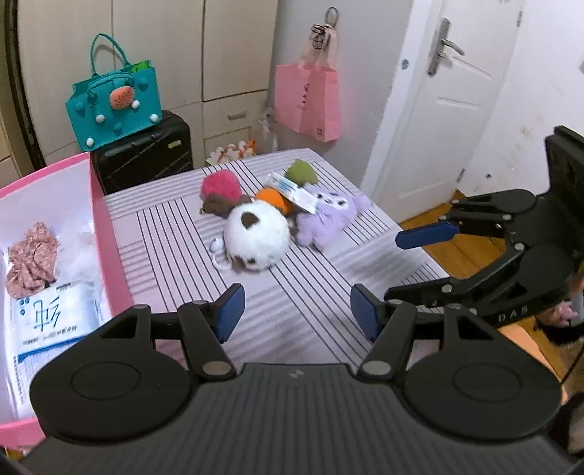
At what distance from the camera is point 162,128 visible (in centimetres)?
77.1

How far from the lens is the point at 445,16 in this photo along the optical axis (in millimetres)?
575

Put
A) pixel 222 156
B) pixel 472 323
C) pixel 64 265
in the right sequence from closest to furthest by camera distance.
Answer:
pixel 472 323 < pixel 64 265 < pixel 222 156

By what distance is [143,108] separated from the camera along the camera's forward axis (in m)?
0.685

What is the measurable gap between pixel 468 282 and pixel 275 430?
0.151m

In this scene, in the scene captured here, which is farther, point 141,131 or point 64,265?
point 141,131

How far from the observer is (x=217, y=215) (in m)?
0.359

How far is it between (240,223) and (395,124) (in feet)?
2.477

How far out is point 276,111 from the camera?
3.437 feet

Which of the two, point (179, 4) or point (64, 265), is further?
point (179, 4)

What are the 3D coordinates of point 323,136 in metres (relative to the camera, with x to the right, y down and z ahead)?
(0.101, -0.307, 0.903)

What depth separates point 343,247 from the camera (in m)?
0.348

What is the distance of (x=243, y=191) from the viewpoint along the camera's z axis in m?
0.405

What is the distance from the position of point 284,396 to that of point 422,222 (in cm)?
157.9

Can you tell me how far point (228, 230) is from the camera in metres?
0.274

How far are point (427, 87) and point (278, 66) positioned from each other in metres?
0.564

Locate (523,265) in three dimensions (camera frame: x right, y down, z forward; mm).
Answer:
(143, 25, 124)
